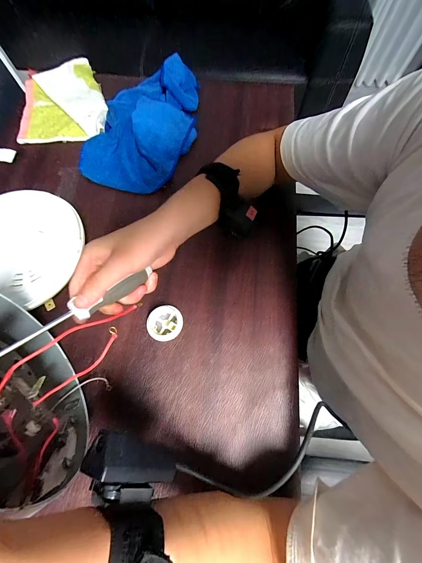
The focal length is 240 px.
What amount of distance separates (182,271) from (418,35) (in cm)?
265.4

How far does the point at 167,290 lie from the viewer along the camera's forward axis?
0.348m

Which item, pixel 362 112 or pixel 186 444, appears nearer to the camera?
pixel 362 112

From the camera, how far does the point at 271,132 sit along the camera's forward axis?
32.8cm

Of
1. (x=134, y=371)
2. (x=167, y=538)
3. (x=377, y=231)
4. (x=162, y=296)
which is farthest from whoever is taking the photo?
(x=162, y=296)

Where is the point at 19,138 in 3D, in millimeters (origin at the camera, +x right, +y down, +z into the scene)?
(-379, -284, 465)

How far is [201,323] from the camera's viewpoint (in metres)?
0.331

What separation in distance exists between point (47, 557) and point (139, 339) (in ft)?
0.708

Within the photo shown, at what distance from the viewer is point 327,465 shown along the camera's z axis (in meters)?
0.361

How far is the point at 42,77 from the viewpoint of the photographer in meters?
0.494

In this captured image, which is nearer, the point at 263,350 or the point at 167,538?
the point at 167,538

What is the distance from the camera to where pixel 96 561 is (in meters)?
0.127

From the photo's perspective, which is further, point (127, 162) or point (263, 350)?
point (127, 162)

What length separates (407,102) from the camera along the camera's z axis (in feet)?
0.650

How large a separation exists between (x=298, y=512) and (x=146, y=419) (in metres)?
0.179

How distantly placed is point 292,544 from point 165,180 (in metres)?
0.466

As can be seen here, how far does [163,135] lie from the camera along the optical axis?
429mm

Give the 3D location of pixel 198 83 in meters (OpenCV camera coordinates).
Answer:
(-0.029, -0.444, 0.528)

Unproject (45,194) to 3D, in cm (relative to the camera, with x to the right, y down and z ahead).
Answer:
(-26.2, -13.7, 37.2)

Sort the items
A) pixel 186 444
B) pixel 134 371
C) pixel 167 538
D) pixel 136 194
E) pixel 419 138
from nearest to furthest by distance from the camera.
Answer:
pixel 167 538
pixel 419 138
pixel 186 444
pixel 134 371
pixel 136 194

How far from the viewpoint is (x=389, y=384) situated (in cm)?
20.3

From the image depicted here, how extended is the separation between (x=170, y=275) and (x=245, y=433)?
22.8 centimetres

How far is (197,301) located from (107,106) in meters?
0.419
